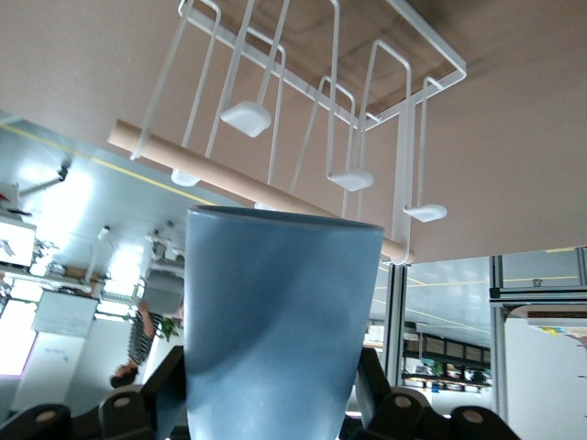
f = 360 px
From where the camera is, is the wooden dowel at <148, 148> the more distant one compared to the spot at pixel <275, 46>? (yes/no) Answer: No.
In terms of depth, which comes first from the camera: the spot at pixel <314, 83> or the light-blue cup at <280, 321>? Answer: The light-blue cup at <280, 321> is closer.
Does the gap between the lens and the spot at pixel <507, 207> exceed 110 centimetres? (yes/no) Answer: No.
